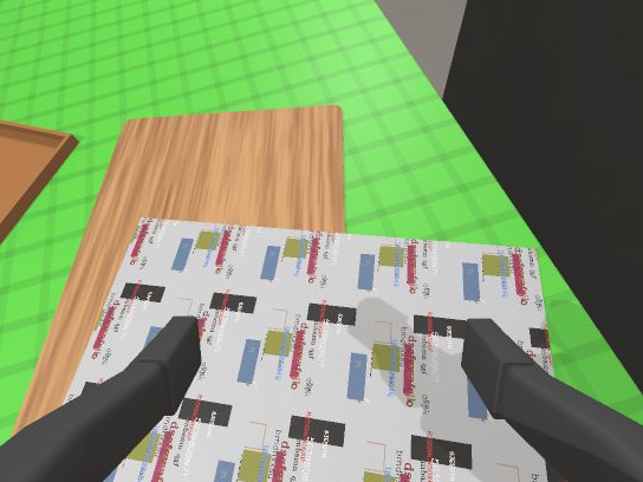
How far does point (x=277, y=34) lie from the point of view of this shot?
=> 39 cm
Depth order question: does point (x=101, y=373) come after point (x=420, y=448) going away from the camera? Return a boolean.
=> true
Distance from camera: which is greater, point (x=189, y=0) or point (x=421, y=342)?
=> point (x=189, y=0)
Which is the far one, point (x=440, y=83) or point (x=429, y=314)?
=> point (x=440, y=83)
